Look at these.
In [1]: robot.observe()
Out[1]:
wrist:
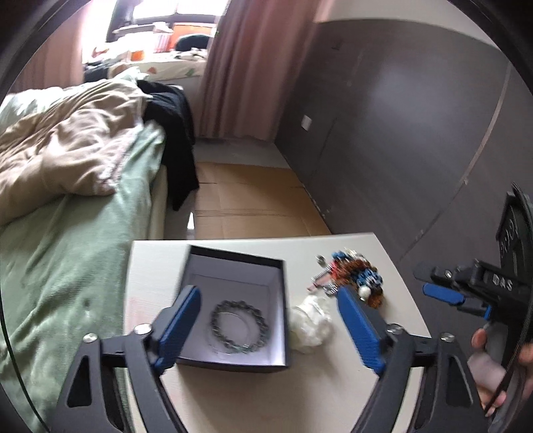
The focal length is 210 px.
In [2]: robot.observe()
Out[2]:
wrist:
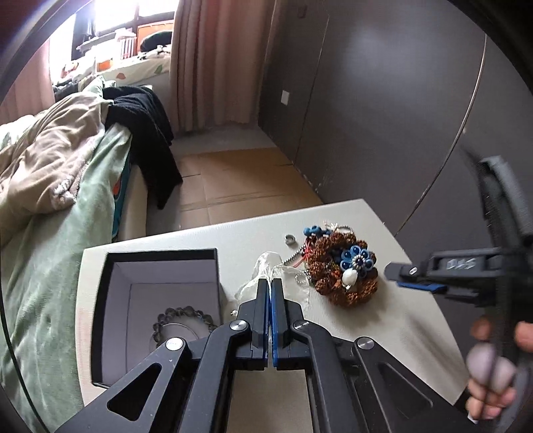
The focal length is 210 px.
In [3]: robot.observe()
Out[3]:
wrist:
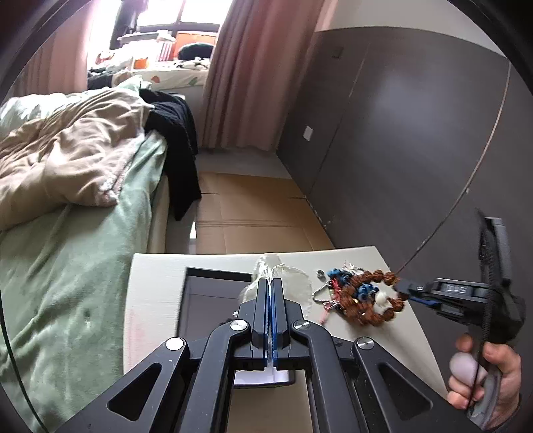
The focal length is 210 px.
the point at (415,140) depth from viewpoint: 21.7 inches
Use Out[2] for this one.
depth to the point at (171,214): 33.0 inches
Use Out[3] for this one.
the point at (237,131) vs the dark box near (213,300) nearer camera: the dark box near (213,300)
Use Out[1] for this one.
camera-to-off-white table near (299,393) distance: 6.7 inches
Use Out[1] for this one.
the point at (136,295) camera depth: 7.8 inches
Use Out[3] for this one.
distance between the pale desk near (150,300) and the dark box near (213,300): 3.5 inches
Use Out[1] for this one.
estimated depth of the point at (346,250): 13.4 inches
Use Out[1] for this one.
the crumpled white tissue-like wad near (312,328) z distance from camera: 9.1 inches
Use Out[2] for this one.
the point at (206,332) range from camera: 6.5 inches
